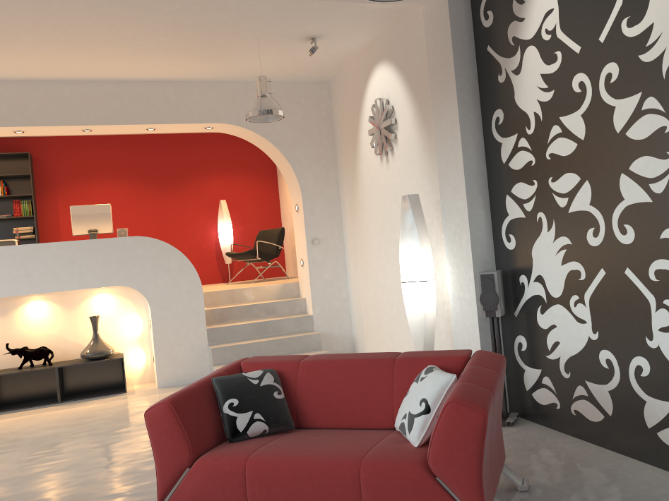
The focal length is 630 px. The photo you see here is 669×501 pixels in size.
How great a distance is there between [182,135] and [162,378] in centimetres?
459

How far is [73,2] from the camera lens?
16.2ft

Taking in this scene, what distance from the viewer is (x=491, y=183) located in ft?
15.6

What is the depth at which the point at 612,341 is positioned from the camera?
371cm

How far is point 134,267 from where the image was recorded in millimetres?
7076

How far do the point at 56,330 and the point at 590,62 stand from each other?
6212 millimetres

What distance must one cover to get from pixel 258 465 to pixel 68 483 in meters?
1.85

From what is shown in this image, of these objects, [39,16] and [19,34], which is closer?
[39,16]

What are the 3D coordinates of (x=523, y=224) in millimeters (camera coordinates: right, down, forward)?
(1341, -188, 4418)

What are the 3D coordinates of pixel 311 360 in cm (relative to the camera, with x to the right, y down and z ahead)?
(-14, 66, 376)

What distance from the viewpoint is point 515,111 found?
14.4 feet

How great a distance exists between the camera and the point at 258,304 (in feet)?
25.5

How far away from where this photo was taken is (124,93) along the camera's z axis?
7.09 metres

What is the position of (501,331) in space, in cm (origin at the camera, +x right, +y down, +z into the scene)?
(128, 62, 479)

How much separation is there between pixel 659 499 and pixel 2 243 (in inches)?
268

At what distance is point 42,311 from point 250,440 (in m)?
4.74

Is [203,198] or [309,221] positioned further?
[203,198]

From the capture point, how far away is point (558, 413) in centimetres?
425

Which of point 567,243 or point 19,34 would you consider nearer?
point 567,243

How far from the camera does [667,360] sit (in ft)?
11.0

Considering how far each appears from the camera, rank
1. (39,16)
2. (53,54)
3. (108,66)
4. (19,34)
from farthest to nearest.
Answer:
1. (108,66)
2. (53,54)
3. (19,34)
4. (39,16)

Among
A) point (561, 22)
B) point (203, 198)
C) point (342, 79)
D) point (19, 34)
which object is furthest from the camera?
point (203, 198)

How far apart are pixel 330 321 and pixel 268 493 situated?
481cm
